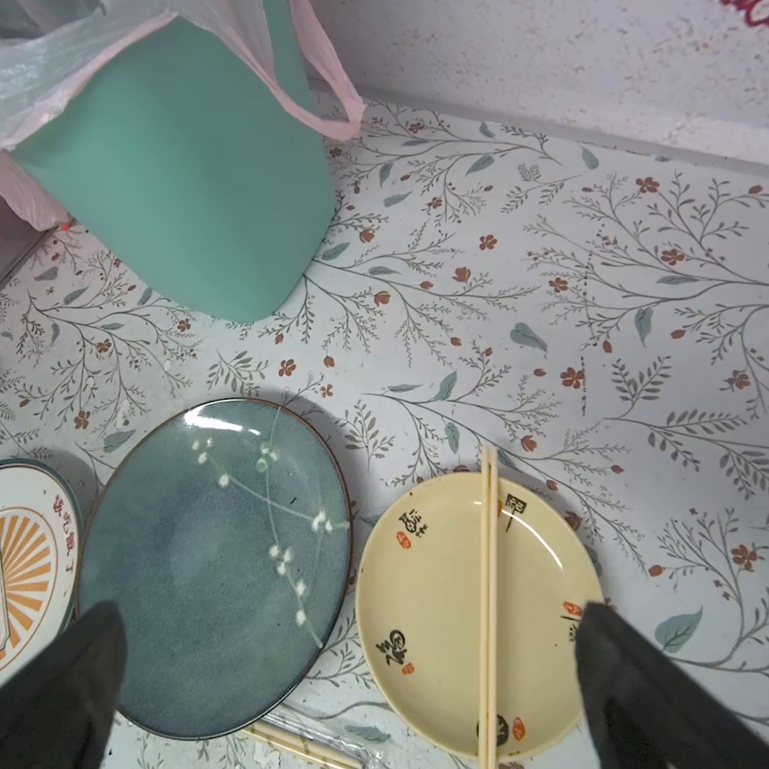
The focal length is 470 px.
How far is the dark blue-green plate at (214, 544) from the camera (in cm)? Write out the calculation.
Real size ≈ 21.3 cm
Opposite edges: (165, 422), (274, 705)
Size in the image = sqrt((274 - 165)^2 + (705 - 422)^2) = 303 px
Distance from the camera = focal length * real size / size in the image = 470 * 21.3 / 303 = 33.0 cm
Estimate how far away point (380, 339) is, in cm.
41.6
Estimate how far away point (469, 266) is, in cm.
42.9
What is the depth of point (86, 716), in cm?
8.3
